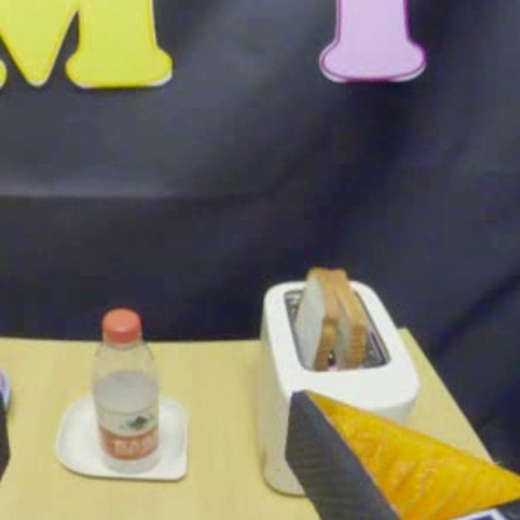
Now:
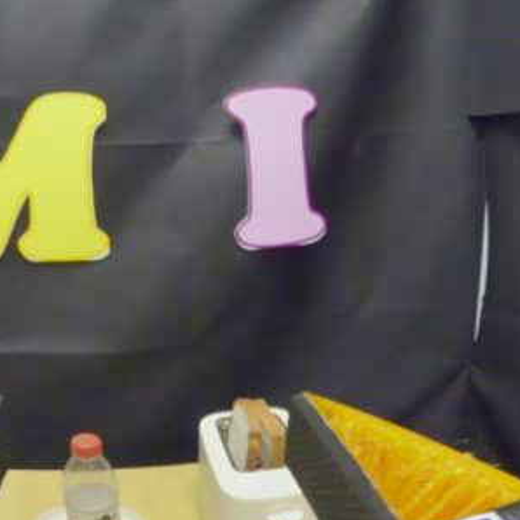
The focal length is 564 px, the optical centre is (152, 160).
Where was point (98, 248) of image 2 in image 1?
[159, 71]
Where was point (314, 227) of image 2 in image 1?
[412, 62]
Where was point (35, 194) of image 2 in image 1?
[86, 9]
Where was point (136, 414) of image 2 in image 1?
[201, 265]
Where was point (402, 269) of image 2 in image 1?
[505, 126]
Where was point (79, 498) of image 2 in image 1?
[111, 393]
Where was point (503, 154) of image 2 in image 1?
out of view
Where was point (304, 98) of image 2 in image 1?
out of view
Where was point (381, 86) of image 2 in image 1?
out of view
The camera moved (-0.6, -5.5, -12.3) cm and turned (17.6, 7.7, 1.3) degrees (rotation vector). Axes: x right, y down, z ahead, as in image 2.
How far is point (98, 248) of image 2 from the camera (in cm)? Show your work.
Match in image 1: (159, 71)
Lens distortion: too large to triangulate
Depth by eye ≈ 86.8 cm
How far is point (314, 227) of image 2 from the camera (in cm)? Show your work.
Match in image 1: (412, 62)
Lens distortion: too large to triangulate
Depth by eye ≈ 89.7 cm
